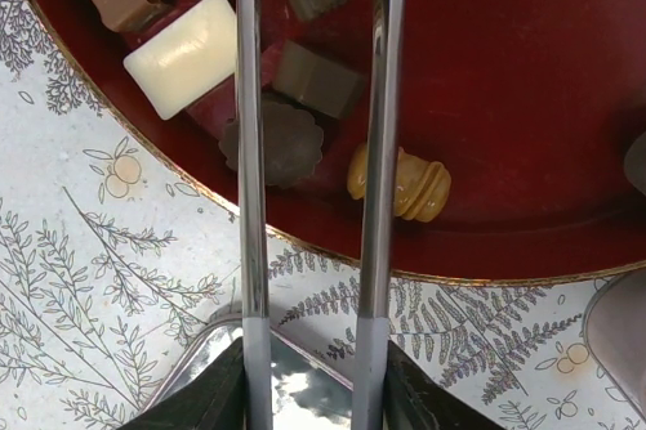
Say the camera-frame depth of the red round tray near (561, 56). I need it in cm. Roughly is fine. 17 cm.
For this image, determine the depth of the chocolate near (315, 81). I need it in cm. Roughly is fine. 16 cm.
